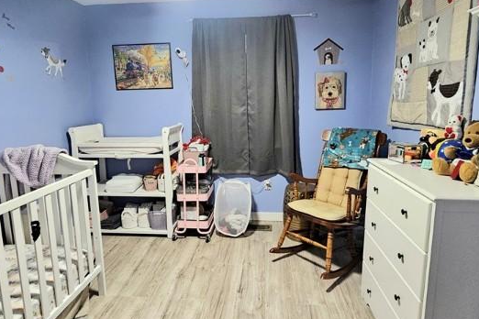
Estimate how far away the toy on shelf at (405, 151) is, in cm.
163.7
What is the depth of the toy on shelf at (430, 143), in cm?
160.4
